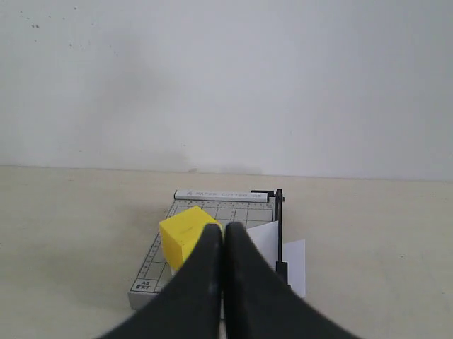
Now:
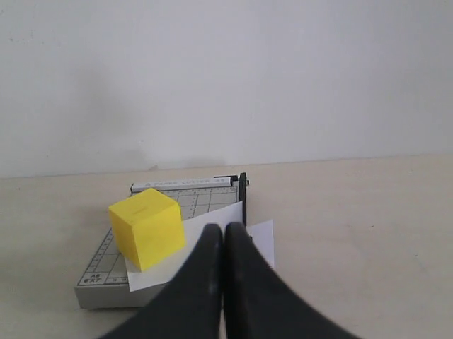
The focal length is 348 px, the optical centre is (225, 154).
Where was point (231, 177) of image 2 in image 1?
[267, 193]
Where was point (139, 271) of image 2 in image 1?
hidden
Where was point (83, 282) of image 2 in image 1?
[135, 287]
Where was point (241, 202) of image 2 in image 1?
[276, 221]
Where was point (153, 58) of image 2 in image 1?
[201, 72]
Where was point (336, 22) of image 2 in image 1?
[386, 49]
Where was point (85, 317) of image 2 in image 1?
hidden
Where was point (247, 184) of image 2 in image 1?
[282, 200]
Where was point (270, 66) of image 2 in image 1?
[315, 86]
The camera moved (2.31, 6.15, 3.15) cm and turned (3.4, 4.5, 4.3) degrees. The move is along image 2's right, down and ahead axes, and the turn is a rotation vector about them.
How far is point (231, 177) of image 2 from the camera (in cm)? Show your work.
Same point in image 1: (267, 193)
Lens distortion: small
With the camera's turn undone = (267, 193) rotated by (-3.4, -4.5, -4.3) degrees = (243, 211)
Shift in y = 211 - 177 = 34 px
Pixels from centre = 211 - 154 = 57 px
Depth = (focal length * move down - pixels from centre * move ahead) / shift = (348 * 6.15 - 57 * 3.15) / 34 = (2140.2 - 179.55) / 34 = 1960.65 / 34 = 57.7 cm
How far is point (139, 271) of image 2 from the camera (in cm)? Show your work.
Same point in image 1: hidden, so can't triangulate
Depth by eye ≈ 38.7 cm
